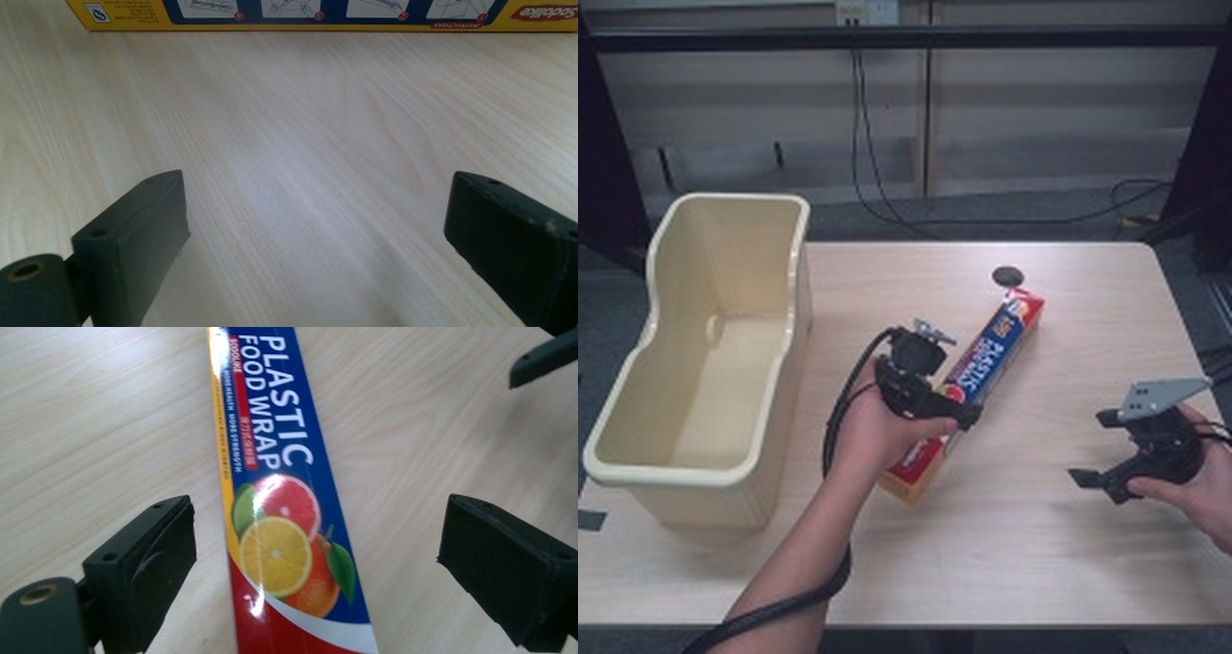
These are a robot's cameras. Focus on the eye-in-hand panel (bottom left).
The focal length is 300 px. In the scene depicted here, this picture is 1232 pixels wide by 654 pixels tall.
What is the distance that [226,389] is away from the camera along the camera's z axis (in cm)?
15.1

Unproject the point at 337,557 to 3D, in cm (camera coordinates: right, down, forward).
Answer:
(2.1, 2.9, 12.7)

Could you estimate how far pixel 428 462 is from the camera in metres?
0.217

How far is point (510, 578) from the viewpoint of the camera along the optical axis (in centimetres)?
7.0

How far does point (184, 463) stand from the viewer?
18.8cm

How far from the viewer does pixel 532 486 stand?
22.1cm

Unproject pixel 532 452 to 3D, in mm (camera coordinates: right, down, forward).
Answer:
(194, -30, 234)

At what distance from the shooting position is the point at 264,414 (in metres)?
0.148

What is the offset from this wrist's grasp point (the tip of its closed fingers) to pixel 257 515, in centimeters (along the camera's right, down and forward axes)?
(-2.3, 0.3, 1.4)

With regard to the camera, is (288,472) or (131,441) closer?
(288,472)

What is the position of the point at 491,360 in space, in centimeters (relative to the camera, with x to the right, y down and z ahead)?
(18.9, -12.2, 27.4)

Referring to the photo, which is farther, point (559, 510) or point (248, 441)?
point (559, 510)

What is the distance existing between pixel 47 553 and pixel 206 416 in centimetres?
12.2

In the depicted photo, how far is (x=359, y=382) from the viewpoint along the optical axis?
0.239 metres

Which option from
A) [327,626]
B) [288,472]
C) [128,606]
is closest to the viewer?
[128,606]

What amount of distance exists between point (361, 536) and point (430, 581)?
0.163ft

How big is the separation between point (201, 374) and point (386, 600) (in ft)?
0.655

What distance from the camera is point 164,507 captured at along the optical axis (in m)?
0.086

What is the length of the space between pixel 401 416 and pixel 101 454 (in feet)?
0.700

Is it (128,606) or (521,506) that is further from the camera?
(521,506)

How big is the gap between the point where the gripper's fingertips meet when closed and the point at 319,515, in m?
0.020

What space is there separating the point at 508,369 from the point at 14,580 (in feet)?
1.305

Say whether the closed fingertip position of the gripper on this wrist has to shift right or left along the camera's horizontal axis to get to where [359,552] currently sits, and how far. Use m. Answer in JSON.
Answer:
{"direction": "right", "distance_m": 0.033}

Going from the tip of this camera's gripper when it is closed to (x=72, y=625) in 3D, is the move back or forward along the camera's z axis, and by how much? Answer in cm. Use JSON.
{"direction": "back", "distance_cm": 6.2}

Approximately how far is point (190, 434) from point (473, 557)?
174 millimetres

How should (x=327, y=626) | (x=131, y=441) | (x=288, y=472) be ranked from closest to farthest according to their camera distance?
(x=327, y=626) → (x=288, y=472) → (x=131, y=441)

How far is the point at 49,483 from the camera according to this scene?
0.172m
